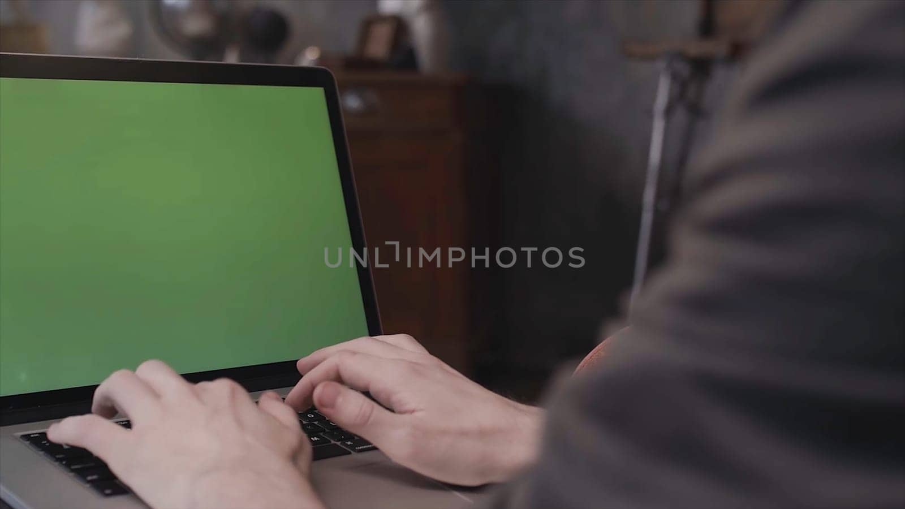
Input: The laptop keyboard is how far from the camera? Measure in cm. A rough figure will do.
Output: ~105 cm
